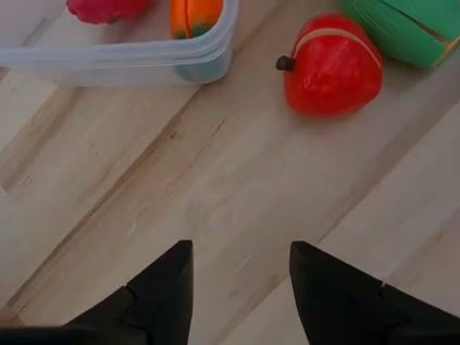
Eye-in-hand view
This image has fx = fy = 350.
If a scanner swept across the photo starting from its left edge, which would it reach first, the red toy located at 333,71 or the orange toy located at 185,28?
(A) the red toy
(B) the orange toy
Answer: B
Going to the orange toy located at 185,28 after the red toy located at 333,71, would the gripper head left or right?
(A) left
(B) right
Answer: A
